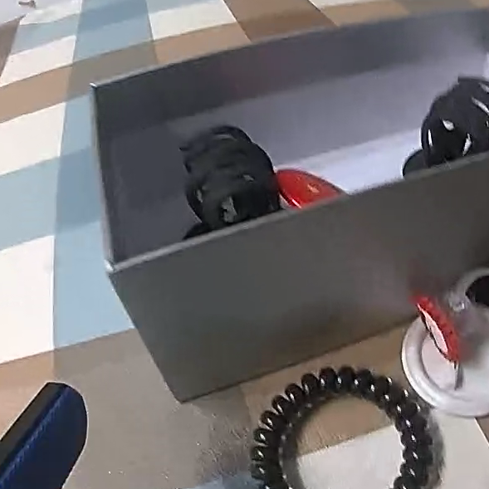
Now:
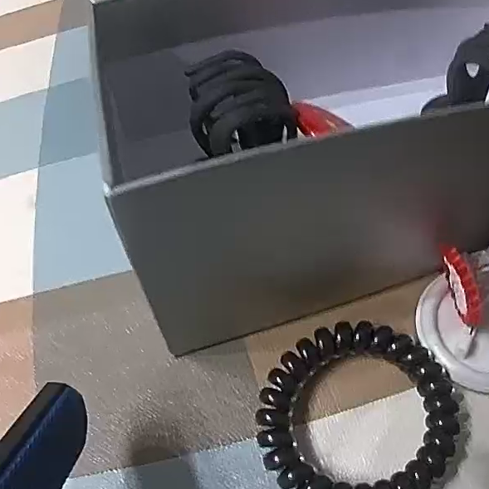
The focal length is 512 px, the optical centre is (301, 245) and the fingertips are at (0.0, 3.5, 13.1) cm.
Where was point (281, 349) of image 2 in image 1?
[272, 394]
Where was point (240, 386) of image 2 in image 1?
[237, 427]
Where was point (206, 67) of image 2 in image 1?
[198, 142]
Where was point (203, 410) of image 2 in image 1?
[205, 448]
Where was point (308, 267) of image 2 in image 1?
[293, 322]
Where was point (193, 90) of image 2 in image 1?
[187, 163]
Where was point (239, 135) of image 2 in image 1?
[232, 201]
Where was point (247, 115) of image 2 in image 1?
[236, 187]
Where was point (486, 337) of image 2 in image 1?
[469, 368]
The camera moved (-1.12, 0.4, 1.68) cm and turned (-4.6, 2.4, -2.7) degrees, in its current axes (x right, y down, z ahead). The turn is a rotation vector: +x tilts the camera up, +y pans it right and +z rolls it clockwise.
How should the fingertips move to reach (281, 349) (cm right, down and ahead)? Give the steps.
In image 1: (272, 394)
Lens distortion: small
With the camera's turn undone = (272, 394) rotated by (4.6, -2.4, 2.7) degrees = (245, 349)
Shift in x = 245 - 281 = -36 px
Pixels from centre = 245 - 301 = -56 px
Depth = (focal length * move right - pixels from centre * move ahead) / shift = (512 * (-1.12) - (-56) * 1.68) / (-36) = (-573.44 - (-94.08)) / (-36) = -479.36 / (-36) = 13.3 cm
Right of the camera = (x - centre x) * depth / focal length = (281 - 301) * 13.3 / 512 = -0.5 cm
Down from the camera = (y - centre y) * depth / focal length = (349 - 245) * 13.3 / 512 = 2.7 cm
Offset = (right, down, depth) - fingertips = (-0.5, 2.7, 13.3) - (0.0, 3.5, 13.1) = (-0.5, -0.8, 0.2) cm
Would the fingertips close on that exact spot? yes
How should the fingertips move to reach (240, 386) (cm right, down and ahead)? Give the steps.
In image 1: (237, 427)
Lens distortion: small
With the camera's turn undone = (237, 427) rotated by (4.6, -2.4, 2.7) degrees = (210, 379)
Shift in x = 210 - 240 = -30 px
Pixels from centre = 210 - 301 = -91 px
Depth = (focal length * move right - pixels from centre * move ahead) / shift = (512 * (-1.12) - (-91) * 1.68) / (-30) = (-573.44 - (-152.88)) / (-30) = -420.56 / (-30) = 14.0 cm
Right of the camera = (x - centre x) * depth / focal length = (240 - 301) * 14.0 / 512 = -1.7 cm
Down from the camera = (y - centre y) * depth / focal length = (386 - 245) * 14.0 / 512 = 3.9 cm
Offset = (right, down, depth) - fingertips = (-1.7, 3.9, 14.0) - (0.0, 3.5, 13.1) = (-1.7, 0.4, 0.9) cm
Would the fingertips close on that exact spot? maybe
